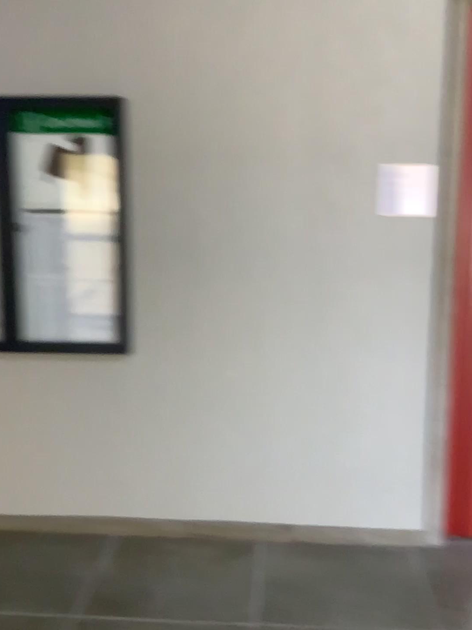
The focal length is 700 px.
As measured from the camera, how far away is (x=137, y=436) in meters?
3.30

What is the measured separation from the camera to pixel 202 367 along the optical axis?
3222 millimetres

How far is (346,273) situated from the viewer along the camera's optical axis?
10.1 feet

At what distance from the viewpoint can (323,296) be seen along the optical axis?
3.11m

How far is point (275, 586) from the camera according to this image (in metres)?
2.89

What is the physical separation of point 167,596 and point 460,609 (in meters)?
1.14

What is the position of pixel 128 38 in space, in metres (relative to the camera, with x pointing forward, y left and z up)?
(3.00, 0.46, 1.19)

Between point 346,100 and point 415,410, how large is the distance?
1.40 meters

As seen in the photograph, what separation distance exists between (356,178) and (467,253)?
60cm

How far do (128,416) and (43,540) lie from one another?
26.5 inches

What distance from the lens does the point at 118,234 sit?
3.14 meters

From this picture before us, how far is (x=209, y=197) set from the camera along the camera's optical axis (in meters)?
3.09

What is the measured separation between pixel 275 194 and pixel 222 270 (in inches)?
15.9

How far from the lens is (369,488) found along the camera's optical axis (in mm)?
3244

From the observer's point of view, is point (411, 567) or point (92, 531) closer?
point (411, 567)

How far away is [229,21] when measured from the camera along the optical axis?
2.95 meters

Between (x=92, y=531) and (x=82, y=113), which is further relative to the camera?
(x=92, y=531)

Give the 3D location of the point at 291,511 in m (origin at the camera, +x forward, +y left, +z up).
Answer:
(3.30, -0.26, -0.92)

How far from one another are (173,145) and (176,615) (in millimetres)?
1912

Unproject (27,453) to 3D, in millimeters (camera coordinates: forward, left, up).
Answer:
(3366, 991, -652)
